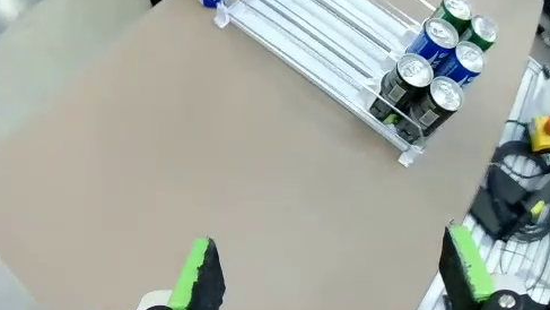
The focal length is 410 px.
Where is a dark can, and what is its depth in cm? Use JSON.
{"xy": [411, 76], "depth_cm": 51.4}
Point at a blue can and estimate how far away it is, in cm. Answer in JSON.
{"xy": [437, 40], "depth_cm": 53.3}
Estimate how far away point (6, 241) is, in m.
0.423
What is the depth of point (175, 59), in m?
0.591
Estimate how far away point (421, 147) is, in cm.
58.5
